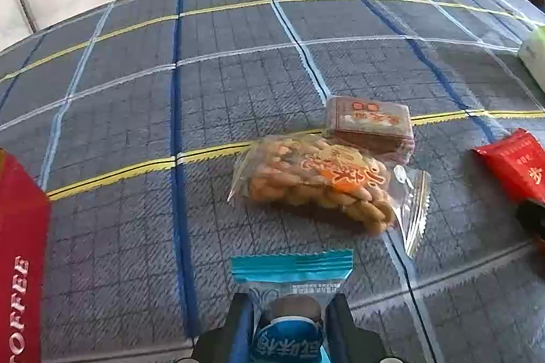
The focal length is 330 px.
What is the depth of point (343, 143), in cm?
17.4
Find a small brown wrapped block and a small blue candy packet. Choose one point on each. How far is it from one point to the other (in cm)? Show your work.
Small brown wrapped block: pixel (371, 122), depth ≈ 17.5 cm
Small blue candy packet: pixel (292, 316), depth ≈ 10.4 cm
Offset in the image plane ≈ 9.6 cm
Depth offset = 17.5 - 10.4 = 7.1 cm
Straight-line distance = sqrt(offset in the image plane^2 + depth offset^2) = sqrt(9.6^2 + 7.1^2) = 11.9 cm
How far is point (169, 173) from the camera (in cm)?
18.4
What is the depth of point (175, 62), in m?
0.246
